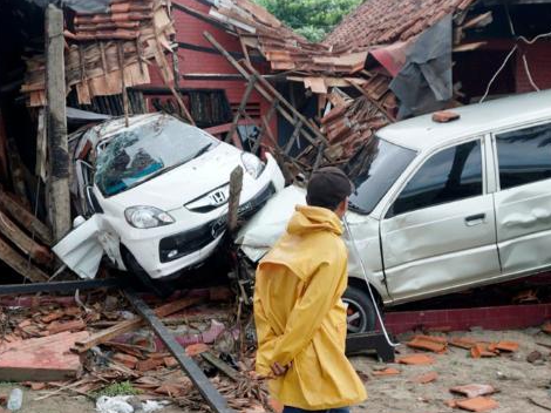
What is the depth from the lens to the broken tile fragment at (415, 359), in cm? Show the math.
Edges: (396, 359), (434, 359)
Actual span parallel to the image plane ≈ 34.4 cm
Span in the image = 434 − 396 = 38 px
Focal length ≈ 760 px
Depth = focal length × actual span / span in the image = 760 × 34.4 / 38 = 688.0 cm
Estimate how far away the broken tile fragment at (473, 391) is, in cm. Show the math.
Edges: (451, 393), (495, 387)
Actual span parallel to the image plane ≈ 35.9 cm
Span in the image = √((495 − 451)² + (393 − 387)²) = 44 px
Depth = focal length × actual span / span in the image = 760 × 35.9 / 44 = 620.1 cm
